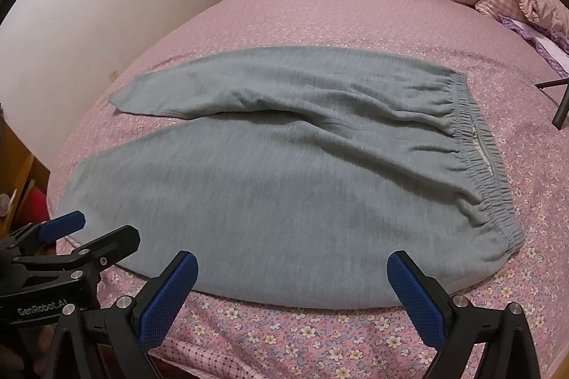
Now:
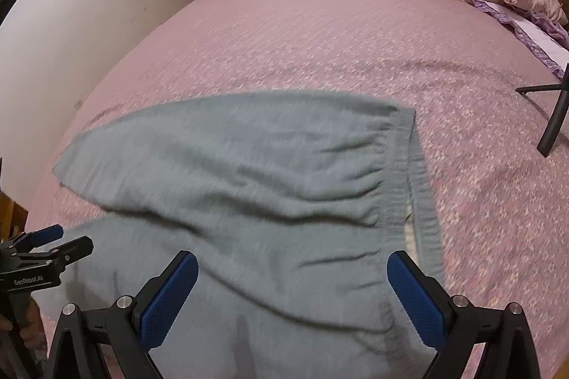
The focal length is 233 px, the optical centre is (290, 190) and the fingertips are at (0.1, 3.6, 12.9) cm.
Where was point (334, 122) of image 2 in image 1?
[412, 74]
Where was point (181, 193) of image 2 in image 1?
[302, 93]
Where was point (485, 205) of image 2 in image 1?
[520, 141]
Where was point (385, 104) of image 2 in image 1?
[447, 68]
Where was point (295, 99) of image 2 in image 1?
[380, 56]
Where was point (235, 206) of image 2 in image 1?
[353, 106]
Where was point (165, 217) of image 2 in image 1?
[286, 108]
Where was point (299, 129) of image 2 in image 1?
[387, 73]
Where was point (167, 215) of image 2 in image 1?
[288, 106]
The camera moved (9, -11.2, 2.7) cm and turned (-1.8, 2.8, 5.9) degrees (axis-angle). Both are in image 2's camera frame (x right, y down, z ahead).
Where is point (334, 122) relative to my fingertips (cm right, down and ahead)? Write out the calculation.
Match in image 1: (412, 74)
Lens distortion: too large to triangulate
Depth ≈ 22.8 cm
Right of the camera ≈ 4.6 cm
Down from the camera ≈ -7.0 cm
Offset = (right, down, depth) - fingertips = (4.6, -7.0, 22.8) - (0.1, 3.6, 12.9) = (4.5, -10.6, 9.9) cm
Between the fingers? no
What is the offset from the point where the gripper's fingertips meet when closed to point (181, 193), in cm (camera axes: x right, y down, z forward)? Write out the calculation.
Match in image 1: (302, 93)
Lens distortion: too large to triangulate
Depth ≈ 20.0 cm
Right of the camera ≈ -10.1 cm
Down from the camera ≈ 0.3 cm
Offset = (right, down, depth) - fingertips = (-10.1, 0.3, 20.0) - (0.1, 3.6, 12.9) = (-10.2, -3.3, 7.1) cm
Between the fingers? no
